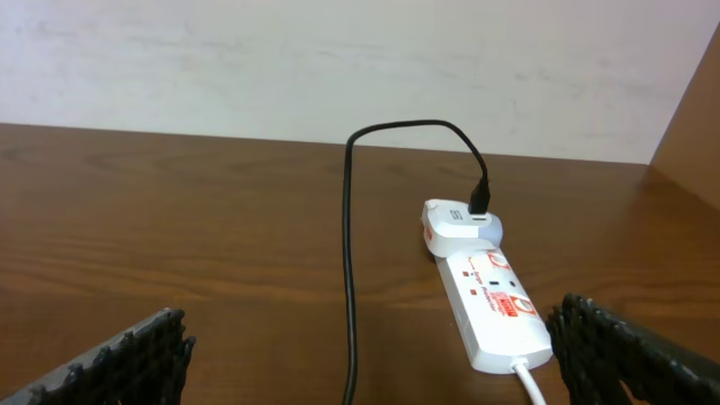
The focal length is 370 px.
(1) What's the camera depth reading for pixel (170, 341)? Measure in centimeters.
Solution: 9.1 centimetres
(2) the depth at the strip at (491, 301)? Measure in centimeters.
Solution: 30.3 centimetres
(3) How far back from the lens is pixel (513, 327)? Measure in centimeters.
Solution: 28.1 centimetres
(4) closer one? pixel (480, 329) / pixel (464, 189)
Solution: pixel (480, 329)
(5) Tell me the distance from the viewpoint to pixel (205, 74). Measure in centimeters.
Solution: 55.7 centimetres
